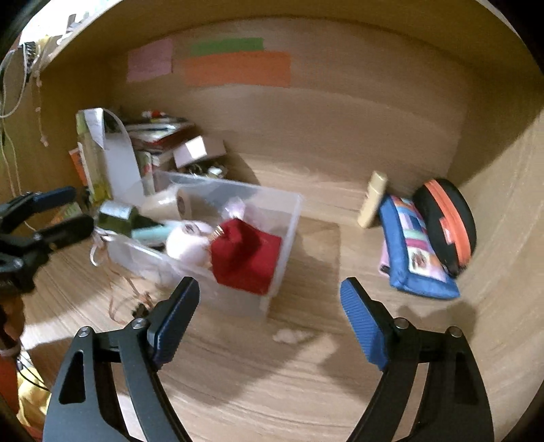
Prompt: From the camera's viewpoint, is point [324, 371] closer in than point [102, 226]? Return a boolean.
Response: True

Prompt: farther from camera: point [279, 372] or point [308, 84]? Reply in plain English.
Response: Point [308, 84].

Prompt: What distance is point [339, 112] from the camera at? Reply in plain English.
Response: Around 0.292 meters.

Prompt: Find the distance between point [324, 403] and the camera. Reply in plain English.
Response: Close to 0.143 meters.

